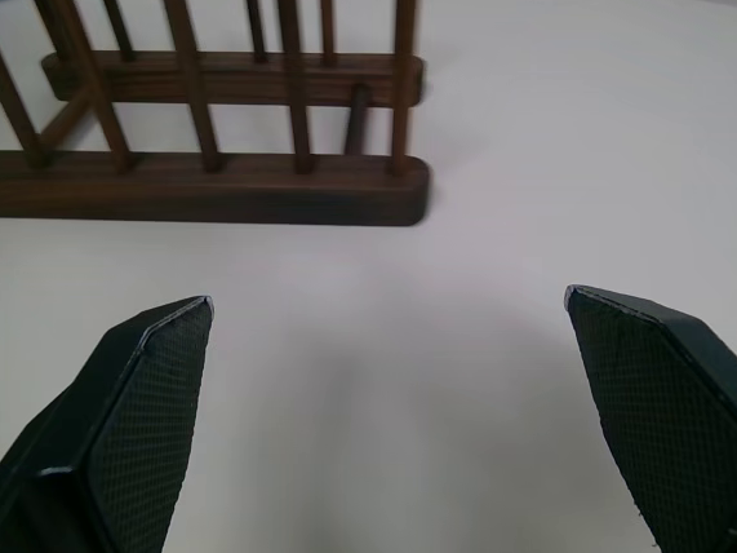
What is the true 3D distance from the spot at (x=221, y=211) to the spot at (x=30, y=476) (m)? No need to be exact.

Approx. 0.16m.

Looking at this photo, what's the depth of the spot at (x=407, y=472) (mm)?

Approx. 131mm.

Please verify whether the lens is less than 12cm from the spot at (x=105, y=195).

No.

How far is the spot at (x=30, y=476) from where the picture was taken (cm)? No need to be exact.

Approx. 5cm.

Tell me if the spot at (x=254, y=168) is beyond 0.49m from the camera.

No.

